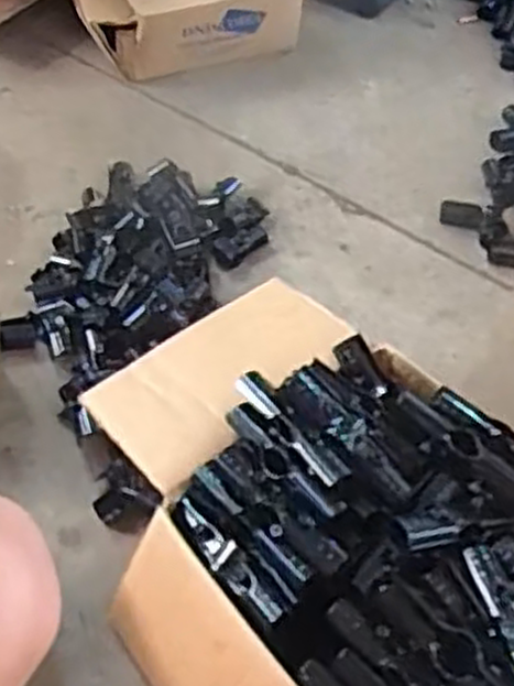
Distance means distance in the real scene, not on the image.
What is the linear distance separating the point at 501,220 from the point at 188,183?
0.426 m

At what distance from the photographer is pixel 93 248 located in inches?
41.38

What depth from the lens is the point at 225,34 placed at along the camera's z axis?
1.344 meters

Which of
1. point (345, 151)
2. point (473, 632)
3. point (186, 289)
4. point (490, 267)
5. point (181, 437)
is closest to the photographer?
point (473, 632)

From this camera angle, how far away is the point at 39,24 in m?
1.357

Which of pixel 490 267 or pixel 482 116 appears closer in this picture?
pixel 490 267

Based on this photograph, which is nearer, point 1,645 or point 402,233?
point 1,645

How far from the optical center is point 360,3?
5.124 ft

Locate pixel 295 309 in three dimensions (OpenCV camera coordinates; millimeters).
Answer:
(39, -37, 902)

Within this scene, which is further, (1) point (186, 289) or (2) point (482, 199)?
(2) point (482, 199)

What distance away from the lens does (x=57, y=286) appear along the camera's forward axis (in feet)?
3.428

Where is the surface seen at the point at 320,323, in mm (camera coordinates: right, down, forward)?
(63, -23, 888)

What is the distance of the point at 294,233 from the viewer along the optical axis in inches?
46.54

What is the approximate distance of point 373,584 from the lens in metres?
0.728

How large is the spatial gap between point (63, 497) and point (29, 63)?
777mm

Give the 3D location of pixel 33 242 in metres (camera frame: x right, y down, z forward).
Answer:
(-0.292, -0.131, 1.107)

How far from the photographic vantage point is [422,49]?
1522mm

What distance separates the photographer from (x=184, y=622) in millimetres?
757

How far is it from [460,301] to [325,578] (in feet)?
1.680

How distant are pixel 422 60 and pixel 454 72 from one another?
59 mm

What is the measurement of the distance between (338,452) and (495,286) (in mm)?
495

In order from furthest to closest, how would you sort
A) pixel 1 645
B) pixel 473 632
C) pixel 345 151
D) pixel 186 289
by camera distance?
pixel 345 151 → pixel 186 289 → pixel 473 632 → pixel 1 645

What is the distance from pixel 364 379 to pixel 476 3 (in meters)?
1.057
